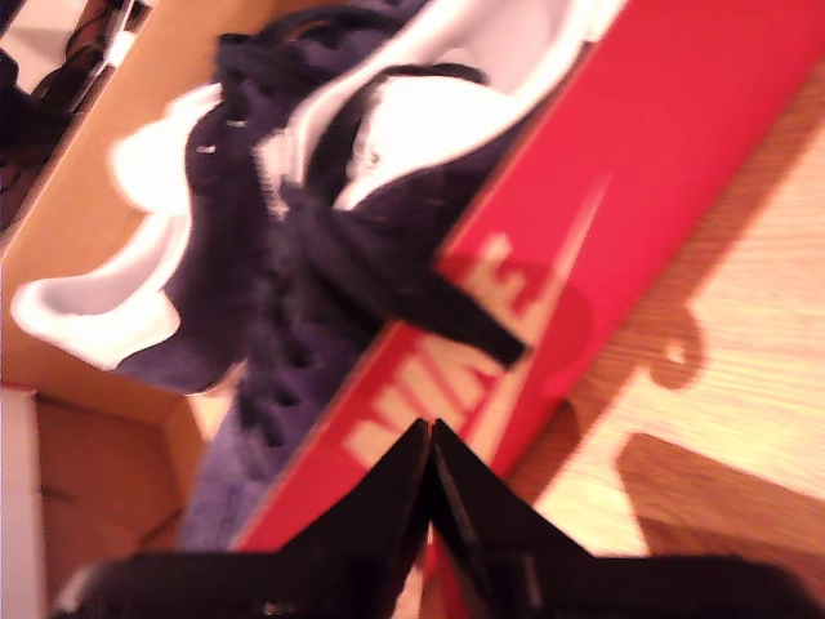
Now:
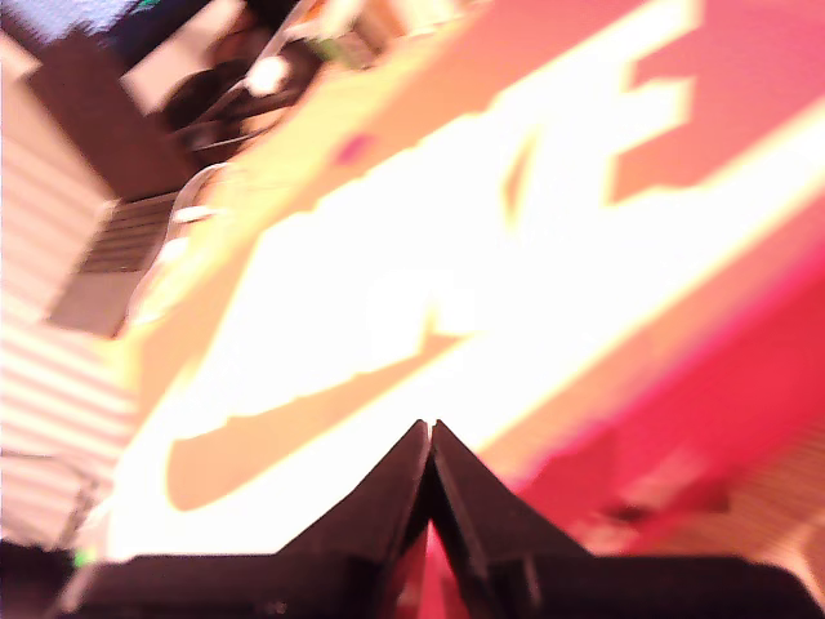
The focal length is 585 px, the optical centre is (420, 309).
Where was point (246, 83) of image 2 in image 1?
[105, 68]
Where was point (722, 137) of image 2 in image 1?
out of view
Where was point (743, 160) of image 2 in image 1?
out of view
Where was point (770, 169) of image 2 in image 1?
out of view
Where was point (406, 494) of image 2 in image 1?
on the gripper
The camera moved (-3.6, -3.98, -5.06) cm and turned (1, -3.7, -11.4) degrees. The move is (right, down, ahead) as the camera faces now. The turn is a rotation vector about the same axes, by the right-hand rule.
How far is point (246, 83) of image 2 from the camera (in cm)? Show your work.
Same point in image 1: (105, 68)
Lens distortion: small
Without the rotation = (105, 68) rotated by (-1, 3.7, 11.4) degrees = (204, 35)
Disparity in y = 35 - 83 = -48 px
Pixels from centre = 35 - 309 = -274 px
Depth = (focal length · move down - pixels from centre · move ahead) / disparity = (585 · (-3.98) - (-274) · (-5.06)) / (-48) = (-2328.3 - 1386.44) / (-48) = -3714.74 / (-48) = 77.4 cm
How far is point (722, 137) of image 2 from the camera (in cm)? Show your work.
Same point in image 1: out of view, so can't triangulate
Depth by eye ≈ 17.1 cm
